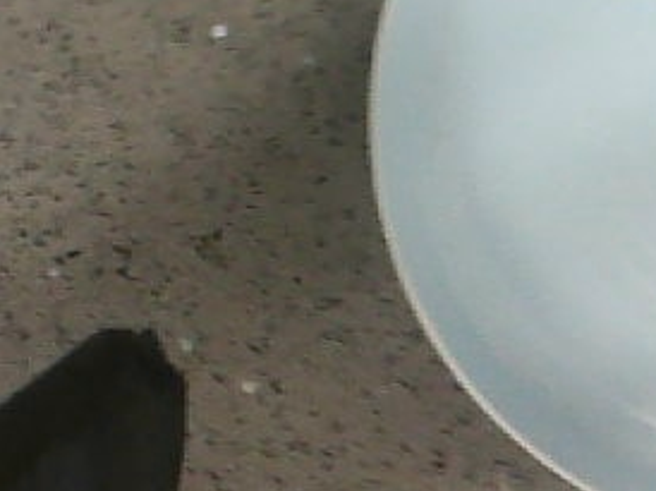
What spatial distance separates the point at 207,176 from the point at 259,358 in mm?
43

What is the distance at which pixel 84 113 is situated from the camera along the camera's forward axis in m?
0.281

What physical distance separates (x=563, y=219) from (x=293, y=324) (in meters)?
0.066

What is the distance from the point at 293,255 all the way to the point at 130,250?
1.49 inches

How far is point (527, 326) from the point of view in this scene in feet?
0.830

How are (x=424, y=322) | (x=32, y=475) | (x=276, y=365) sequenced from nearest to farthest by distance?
(x=32, y=475)
(x=424, y=322)
(x=276, y=365)

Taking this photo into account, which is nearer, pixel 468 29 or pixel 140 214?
pixel 468 29

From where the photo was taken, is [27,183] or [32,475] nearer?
[32,475]

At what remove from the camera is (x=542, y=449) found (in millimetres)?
239

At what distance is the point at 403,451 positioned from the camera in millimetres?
265

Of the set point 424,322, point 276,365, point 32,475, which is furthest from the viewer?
point 276,365

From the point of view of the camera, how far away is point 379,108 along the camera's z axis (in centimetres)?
24.6

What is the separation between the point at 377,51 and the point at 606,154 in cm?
5.6

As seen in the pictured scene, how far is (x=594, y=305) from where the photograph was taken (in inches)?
9.99

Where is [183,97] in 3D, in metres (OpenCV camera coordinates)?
(-0.034, -0.035, 0.277)

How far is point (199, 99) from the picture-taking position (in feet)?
0.906

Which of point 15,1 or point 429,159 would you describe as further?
point 15,1

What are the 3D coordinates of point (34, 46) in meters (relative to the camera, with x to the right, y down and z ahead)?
(-0.069, -0.047, 0.284)

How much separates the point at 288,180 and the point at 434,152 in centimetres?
3.7

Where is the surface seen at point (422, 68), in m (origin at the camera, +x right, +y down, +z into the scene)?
(0.020, -0.038, 0.251)

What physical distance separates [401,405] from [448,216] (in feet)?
0.146

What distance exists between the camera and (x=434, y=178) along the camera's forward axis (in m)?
0.253

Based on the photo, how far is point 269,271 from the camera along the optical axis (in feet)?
0.892
